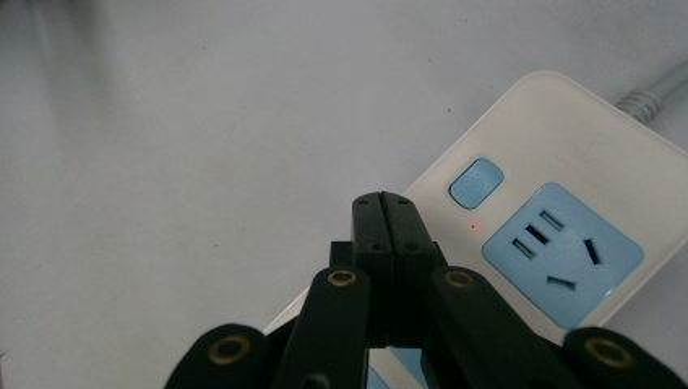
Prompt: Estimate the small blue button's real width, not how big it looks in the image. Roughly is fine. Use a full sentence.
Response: The breadth of the small blue button is about 1 cm.

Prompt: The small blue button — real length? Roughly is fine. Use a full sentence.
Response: Along its longest axis, the small blue button measures 2 cm.

